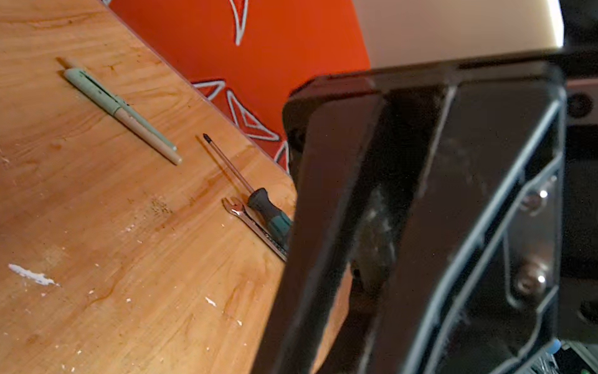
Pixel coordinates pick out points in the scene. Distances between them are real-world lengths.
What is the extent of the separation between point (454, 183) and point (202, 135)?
1.756 feet

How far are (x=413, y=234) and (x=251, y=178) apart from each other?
530mm

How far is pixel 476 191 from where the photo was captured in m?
0.069

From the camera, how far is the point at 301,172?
0.300 feet

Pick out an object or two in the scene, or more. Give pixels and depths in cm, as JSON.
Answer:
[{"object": "capped pale pen", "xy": [122, 116], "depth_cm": 49.4}, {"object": "screwdriver", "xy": [257, 197], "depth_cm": 53.0}]

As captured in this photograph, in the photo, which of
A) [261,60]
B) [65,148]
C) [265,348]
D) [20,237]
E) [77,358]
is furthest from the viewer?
[261,60]

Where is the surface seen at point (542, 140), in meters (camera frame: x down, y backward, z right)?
(-0.008, -0.078, 0.048)

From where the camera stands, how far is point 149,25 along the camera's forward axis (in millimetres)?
728

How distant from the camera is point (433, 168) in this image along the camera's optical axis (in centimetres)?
7.6

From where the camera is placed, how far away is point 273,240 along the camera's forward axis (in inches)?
20.40

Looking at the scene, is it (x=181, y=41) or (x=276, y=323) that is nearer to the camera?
(x=276, y=323)

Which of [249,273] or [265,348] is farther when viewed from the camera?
[249,273]

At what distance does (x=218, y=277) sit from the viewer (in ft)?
1.413

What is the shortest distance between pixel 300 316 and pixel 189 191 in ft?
1.441

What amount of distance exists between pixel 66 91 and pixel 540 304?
50.0cm

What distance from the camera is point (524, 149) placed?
0.233 ft

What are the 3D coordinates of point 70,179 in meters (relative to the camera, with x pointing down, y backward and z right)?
(-0.004, -0.401, -0.198)

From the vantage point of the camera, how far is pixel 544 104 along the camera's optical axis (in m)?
0.076
